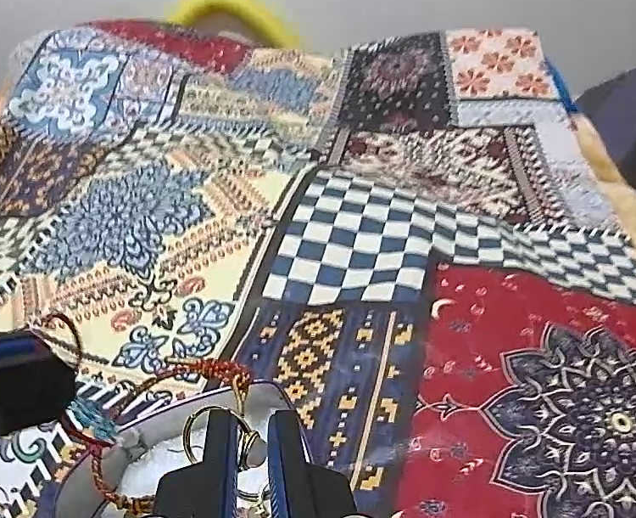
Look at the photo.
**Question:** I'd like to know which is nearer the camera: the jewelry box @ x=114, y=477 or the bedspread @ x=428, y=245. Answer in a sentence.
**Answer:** Between the jewelry box @ x=114, y=477 and the bedspread @ x=428, y=245, the one more in the foreground is the jewelry box.

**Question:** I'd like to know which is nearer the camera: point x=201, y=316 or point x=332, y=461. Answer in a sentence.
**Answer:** Between point x=201, y=316 and point x=332, y=461, the one more in the foreground is point x=332, y=461.

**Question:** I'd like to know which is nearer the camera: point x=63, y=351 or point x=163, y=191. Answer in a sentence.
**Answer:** Between point x=63, y=351 and point x=163, y=191, the one more in the foreground is point x=63, y=351.

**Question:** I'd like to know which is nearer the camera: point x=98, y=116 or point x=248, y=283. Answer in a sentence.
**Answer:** Between point x=98, y=116 and point x=248, y=283, the one more in the foreground is point x=248, y=283.

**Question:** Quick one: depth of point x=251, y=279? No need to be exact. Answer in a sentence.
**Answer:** Relative to the camera, point x=251, y=279 sits at a depth of 28 cm.

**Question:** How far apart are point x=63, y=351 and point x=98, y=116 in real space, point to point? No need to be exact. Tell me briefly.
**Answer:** Point x=63, y=351 and point x=98, y=116 sit about 38 cm from each other.

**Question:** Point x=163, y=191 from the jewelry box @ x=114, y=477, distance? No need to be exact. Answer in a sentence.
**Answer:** A string stretched from point x=163, y=191 to the jewelry box @ x=114, y=477 would measure 22 cm.

